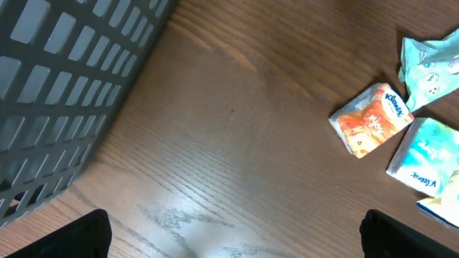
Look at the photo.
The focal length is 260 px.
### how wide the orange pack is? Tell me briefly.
From the image, the width of the orange pack is estimated at 7.5 cm.

